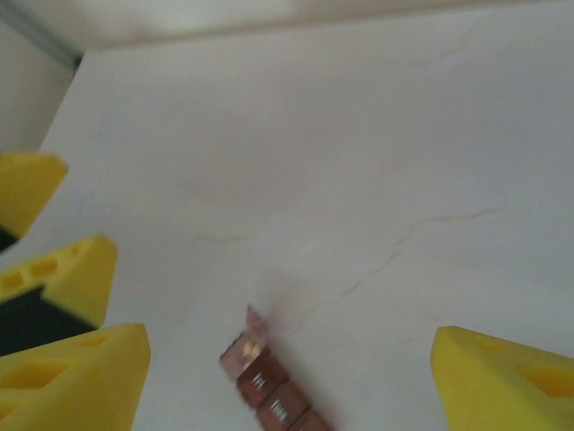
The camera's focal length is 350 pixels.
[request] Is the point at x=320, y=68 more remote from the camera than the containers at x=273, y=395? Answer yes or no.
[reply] yes
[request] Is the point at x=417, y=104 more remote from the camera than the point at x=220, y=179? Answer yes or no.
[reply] no
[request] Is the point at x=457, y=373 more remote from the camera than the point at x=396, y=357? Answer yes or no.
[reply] no
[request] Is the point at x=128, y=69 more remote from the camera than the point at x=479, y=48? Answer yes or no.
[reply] yes
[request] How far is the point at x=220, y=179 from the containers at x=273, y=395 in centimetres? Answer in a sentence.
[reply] The real-world distance between the point at x=220, y=179 and the containers at x=273, y=395 is approximately 24.0 centimeters.
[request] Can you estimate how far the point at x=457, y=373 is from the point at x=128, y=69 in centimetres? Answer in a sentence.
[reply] In the real scene, the point at x=128, y=69 and the point at x=457, y=373 are separated by 64.1 centimeters, point to point.
